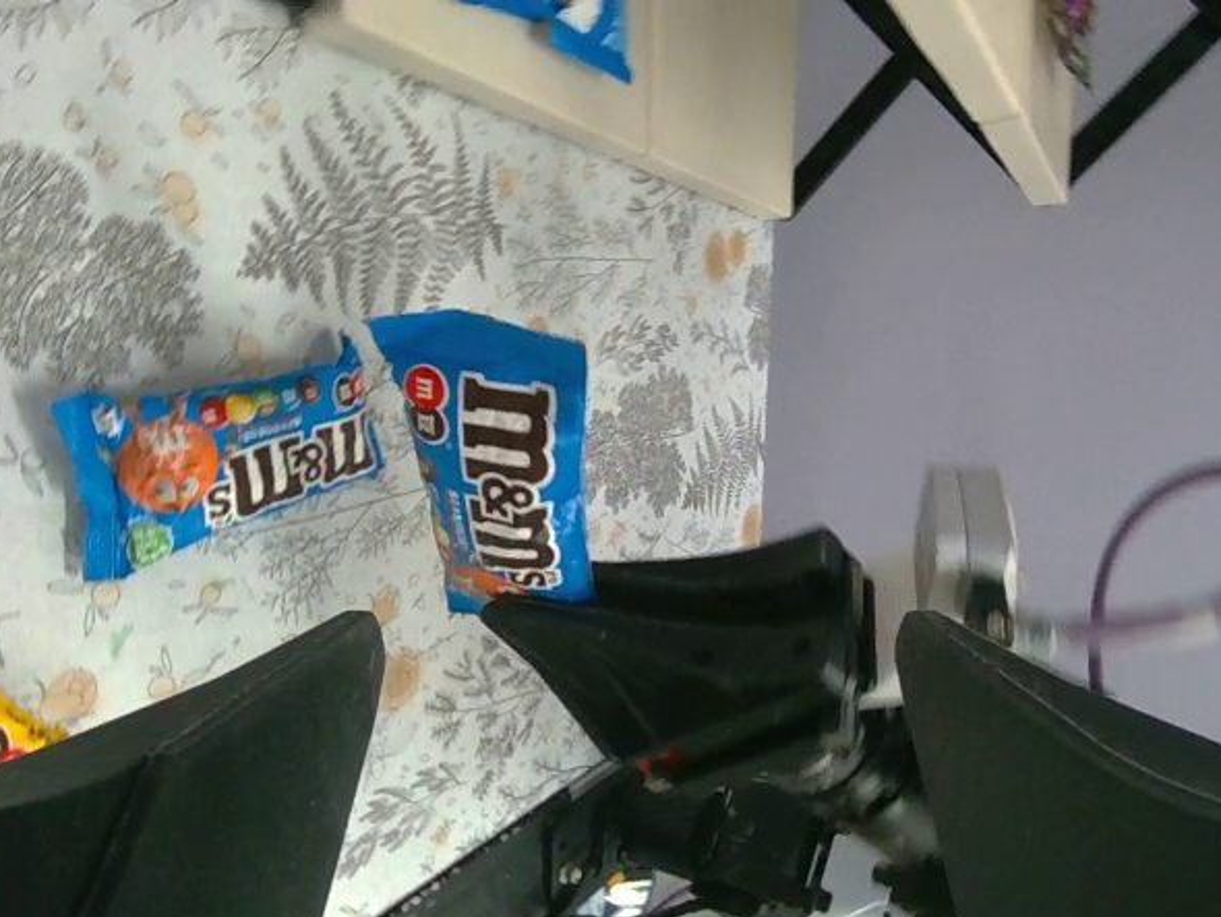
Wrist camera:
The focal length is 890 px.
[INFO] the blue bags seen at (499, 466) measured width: 5.0 cm.
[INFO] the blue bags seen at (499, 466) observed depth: 25.7 cm.
